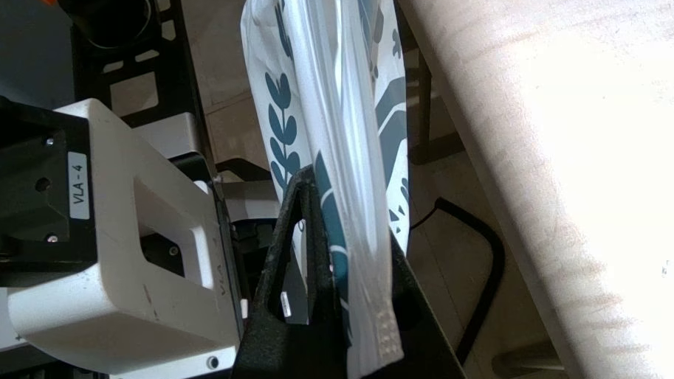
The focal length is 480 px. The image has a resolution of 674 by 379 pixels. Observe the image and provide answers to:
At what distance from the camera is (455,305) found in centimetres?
99.0

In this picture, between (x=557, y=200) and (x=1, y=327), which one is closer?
(x=557, y=200)

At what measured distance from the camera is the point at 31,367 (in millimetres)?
430

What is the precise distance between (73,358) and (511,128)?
1.119 feet

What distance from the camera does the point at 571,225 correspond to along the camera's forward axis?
265 millimetres

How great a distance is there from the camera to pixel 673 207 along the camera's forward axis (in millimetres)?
254

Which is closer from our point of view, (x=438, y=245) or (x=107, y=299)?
(x=107, y=299)

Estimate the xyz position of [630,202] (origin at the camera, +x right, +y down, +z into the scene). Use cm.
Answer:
(15.0, 0.7, 25.9)

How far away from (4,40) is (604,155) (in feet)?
3.397

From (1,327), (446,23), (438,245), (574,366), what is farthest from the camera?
(438,245)

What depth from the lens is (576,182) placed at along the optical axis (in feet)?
0.882

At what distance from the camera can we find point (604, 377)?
0.250 meters

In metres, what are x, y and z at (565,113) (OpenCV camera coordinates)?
(0.127, -0.043, 0.280)

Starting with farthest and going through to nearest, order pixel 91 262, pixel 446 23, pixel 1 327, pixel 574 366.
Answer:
pixel 1 327 > pixel 446 23 > pixel 574 366 > pixel 91 262

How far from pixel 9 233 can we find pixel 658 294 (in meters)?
0.329

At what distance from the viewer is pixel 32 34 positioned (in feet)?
2.884

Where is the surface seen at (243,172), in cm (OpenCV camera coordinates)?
(-18.4, -3.3, 90.9)

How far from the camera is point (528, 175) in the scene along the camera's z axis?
28.2cm

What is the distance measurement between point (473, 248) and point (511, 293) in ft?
0.377

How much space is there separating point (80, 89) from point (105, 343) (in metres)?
0.398

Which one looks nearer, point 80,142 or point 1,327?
point 80,142

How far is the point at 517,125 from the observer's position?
28.9 centimetres

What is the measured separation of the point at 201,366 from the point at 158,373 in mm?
45
